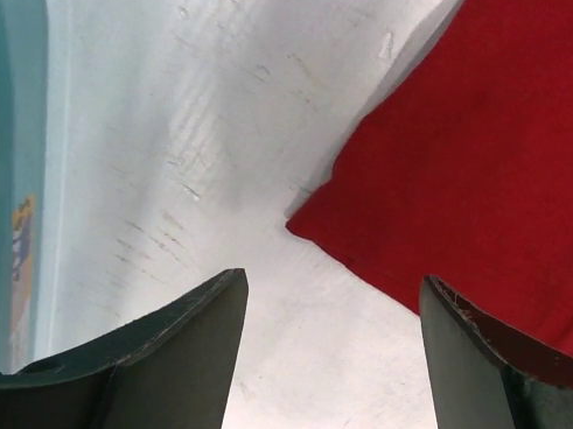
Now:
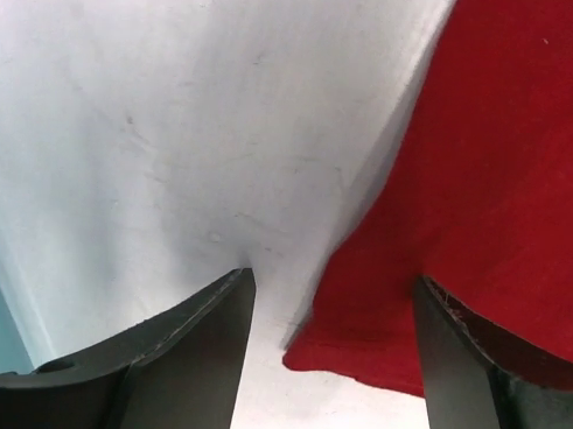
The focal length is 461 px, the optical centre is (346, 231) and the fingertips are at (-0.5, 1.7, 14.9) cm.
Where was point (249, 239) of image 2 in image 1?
[292, 84]
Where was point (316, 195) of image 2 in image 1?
[365, 54]
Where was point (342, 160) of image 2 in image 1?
[397, 24]
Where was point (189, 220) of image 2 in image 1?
[244, 49]
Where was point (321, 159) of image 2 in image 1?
[380, 18]
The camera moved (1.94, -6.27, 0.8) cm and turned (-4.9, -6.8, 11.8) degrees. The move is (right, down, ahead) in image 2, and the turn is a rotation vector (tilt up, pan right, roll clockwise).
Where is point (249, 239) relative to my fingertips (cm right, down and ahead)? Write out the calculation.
Match in image 1: (292, 84)
Lens distortion: small
With the camera's turn undone = (292, 84) rotated by (4.9, 6.8, -11.8) degrees = (312, 50)
Shift in y = 50 - 239 = -189 px
Pixels from centre = 50 - 231 = -181 px
Depth = (focal length * move down - pixels from centre * move ahead) / shift = (461 * (-6.27) - (-181) * 0.8) / (-189) = (-2890.47 - (-144.8)) / (-189) = -2745.67 / (-189) = 14.5 cm
Right of the camera = (x - centre x) * depth / focal length = (249 - 346) * 14.5 / 461 = -3.1 cm
Down from the camera = (y - centre y) * depth / focal length = (239 - 231) * 14.5 / 461 = 0.3 cm
From the fingertips = (right, down, depth) - fingertips = (-3.1, 0.3, 14.5) - (-0.5, 1.7, 14.9) = (-2.6, -1.4, -0.4) cm
If I closed now, would that point be between the fingertips? maybe
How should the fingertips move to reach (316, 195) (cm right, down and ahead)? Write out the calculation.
Match in image 1: (365, 54)
Lens distortion: small
With the camera's turn undone = (365, 54) rotated by (4.9, 6.8, -11.8) degrees = (379, 0)
Shift in y = 0 - 195 = -195 px
Pixels from centre = 0 - 231 = -231 px
Depth = (focal length * move down - pixels from centre * move ahead) / shift = (461 * (-6.27) - (-231) * 0.8) / (-195) = (-2890.47 - (-184.8)) / (-195) = -2705.67 / (-195) = 13.9 cm
Right of the camera = (x - centre x) * depth / focal length = (316 - 346) * 13.9 / 461 = -0.9 cm
Down from the camera = (y - centre y) * depth / focal length = (195 - 231) * 13.9 / 461 = -1.1 cm
From the fingertips = (right, down, depth) - fingertips = (-0.9, -1.1, 13.9) - (-0.5, 1.7, 14.9) = (-0.4, -2.8, -1.0) cm
If I closed now, would that point be between the fingertips? no
